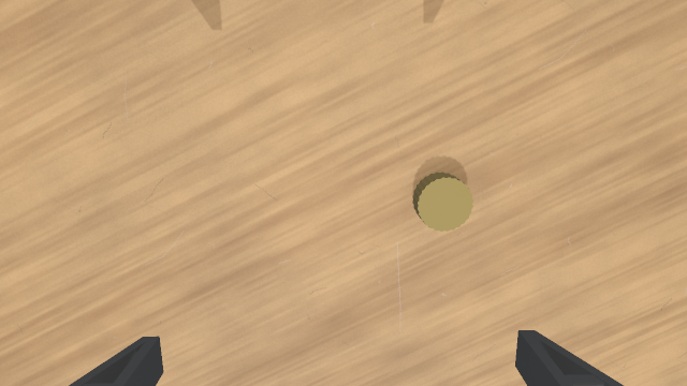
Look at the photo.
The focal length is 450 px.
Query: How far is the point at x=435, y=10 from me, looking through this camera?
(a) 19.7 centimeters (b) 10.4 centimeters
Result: a
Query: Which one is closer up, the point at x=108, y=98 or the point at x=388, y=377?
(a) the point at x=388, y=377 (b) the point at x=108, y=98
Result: b
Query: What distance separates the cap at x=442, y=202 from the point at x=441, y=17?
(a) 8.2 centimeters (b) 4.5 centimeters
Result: a
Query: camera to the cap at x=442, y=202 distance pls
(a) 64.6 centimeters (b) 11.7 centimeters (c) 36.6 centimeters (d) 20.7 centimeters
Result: d
